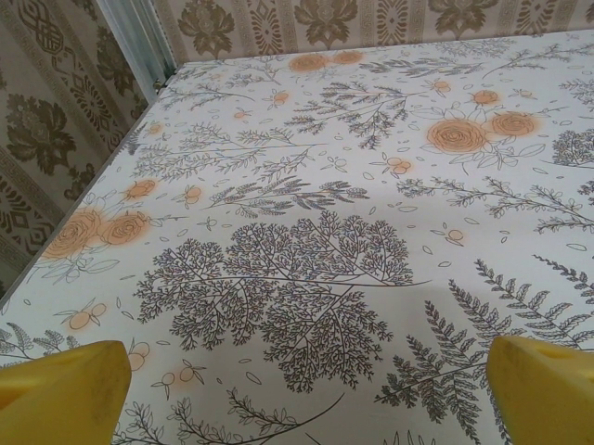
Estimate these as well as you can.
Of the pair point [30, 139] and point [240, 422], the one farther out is point [30, 139].
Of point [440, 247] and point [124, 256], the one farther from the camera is point [124, 256].
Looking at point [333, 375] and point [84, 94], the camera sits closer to point [333, 375].
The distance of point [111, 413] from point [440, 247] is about 16.8 cm.
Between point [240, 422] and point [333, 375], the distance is 4.5 cm.
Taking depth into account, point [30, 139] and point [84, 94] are 8.4 cm apart.
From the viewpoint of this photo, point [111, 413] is 8.7 cm away.
